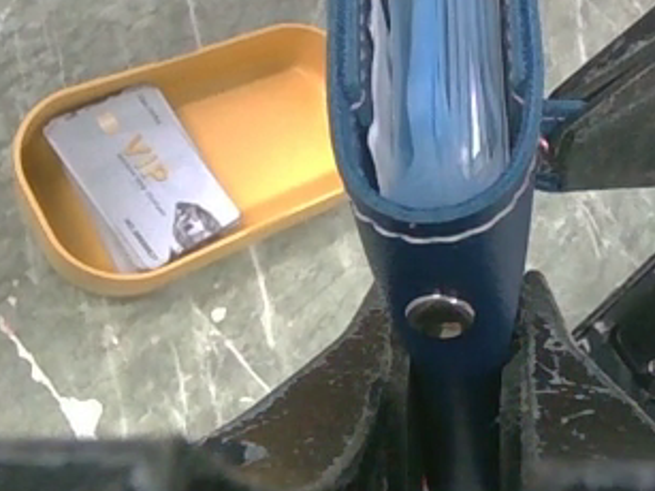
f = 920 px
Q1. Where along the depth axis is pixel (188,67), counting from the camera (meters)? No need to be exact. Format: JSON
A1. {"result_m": 0.51}

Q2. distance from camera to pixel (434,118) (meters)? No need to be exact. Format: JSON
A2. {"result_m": 0.09}

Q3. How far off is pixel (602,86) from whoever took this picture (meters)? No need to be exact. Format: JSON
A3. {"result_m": 0.14}

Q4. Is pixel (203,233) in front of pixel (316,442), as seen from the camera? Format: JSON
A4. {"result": false}

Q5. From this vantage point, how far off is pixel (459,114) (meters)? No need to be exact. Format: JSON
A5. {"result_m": 0.09}

